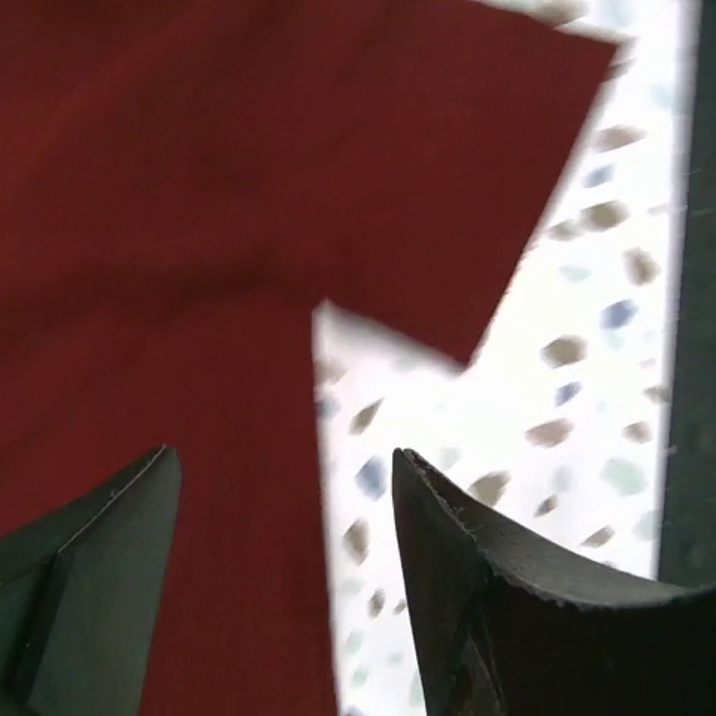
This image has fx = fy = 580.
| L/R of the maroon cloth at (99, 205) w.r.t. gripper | left |
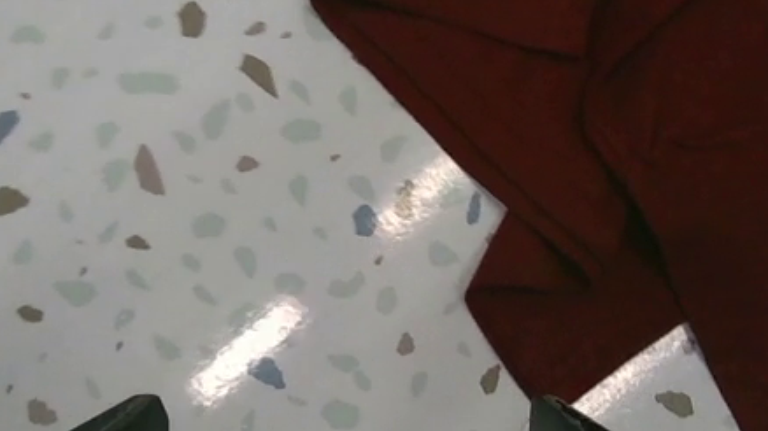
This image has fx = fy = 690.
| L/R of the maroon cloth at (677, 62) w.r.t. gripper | right |
